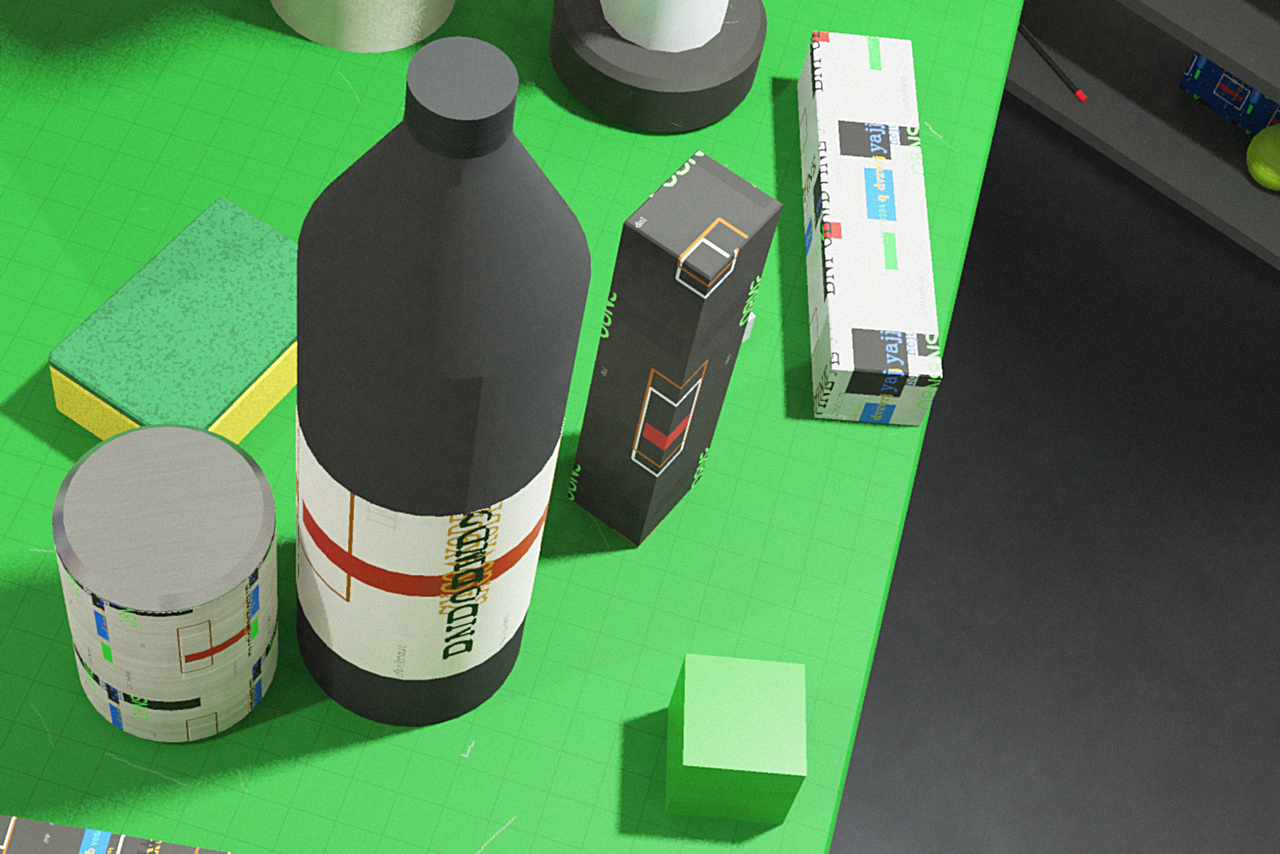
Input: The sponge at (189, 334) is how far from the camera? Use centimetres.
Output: 83.8 cm.
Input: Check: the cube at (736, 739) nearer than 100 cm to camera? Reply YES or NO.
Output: YES.
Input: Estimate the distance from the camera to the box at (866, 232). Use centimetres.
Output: 91.4 cm.
